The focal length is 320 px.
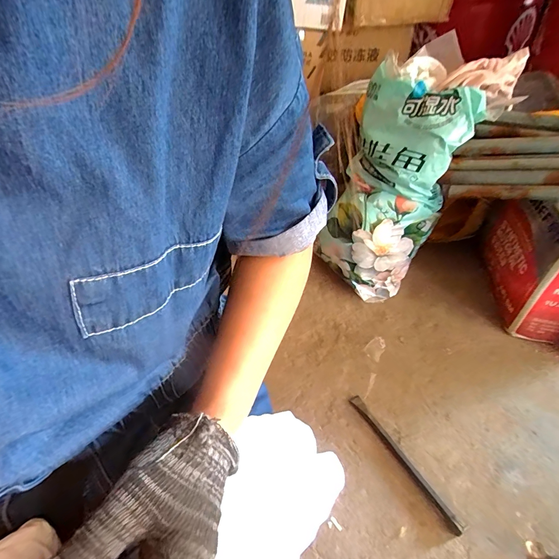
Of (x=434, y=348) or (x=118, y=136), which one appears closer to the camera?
(x=118, y=136)

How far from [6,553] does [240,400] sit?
0.189 m

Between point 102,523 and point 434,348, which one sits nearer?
point 102,523

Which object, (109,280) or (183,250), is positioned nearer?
(109,280)

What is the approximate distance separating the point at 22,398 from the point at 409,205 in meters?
0.808

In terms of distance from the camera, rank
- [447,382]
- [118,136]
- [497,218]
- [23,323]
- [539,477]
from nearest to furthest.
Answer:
[118,136] < [23,323] < [539,477] < [447,382] < [497,218]

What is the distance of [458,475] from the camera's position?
1.974 ft

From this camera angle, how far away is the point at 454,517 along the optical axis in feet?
1.753

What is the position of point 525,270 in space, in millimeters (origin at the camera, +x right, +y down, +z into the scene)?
(572, -20, 755)

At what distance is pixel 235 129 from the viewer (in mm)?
174

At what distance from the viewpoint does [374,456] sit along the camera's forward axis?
0.631 meters

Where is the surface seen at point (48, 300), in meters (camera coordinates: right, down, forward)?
(-0.116, 0.011, 0.164)

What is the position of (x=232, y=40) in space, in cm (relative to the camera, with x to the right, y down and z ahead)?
(-2.2, -11.1, 15.0)

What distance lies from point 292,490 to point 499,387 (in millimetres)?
615

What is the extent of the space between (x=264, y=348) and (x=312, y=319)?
59.8 cm

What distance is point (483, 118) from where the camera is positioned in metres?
0.715

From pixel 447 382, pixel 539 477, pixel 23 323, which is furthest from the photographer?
pixel 447 382

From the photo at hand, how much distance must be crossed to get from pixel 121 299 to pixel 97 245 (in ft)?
0.113

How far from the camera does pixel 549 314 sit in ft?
2.431

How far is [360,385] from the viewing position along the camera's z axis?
74.0cm

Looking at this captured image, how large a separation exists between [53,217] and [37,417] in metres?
0.105

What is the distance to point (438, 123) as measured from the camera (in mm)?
687

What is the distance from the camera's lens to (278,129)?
0.202 meters
